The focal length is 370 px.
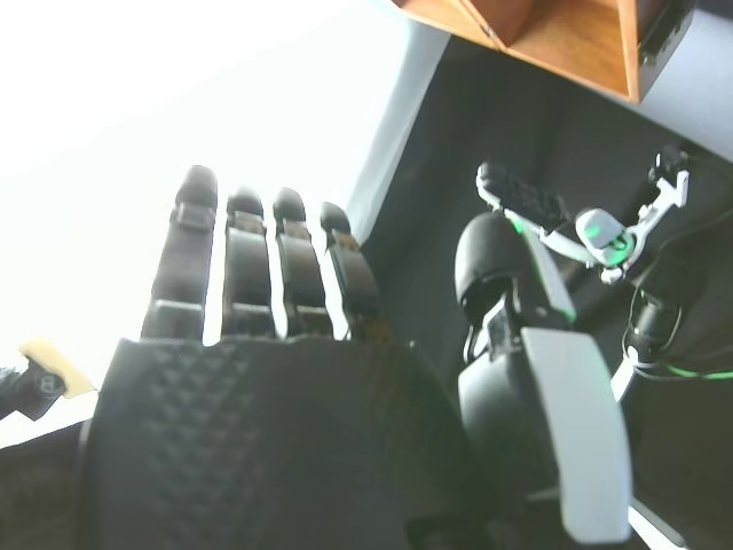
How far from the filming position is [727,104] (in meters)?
0.358

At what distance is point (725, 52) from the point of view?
0.908 ft
